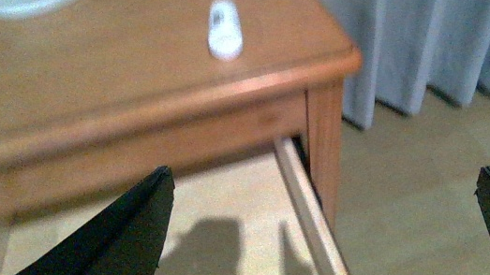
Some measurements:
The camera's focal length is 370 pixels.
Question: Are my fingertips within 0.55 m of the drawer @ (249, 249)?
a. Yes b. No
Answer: a

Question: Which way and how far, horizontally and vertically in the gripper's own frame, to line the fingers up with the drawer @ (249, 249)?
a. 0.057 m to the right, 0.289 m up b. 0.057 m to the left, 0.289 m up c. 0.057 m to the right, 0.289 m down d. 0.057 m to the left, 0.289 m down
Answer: d

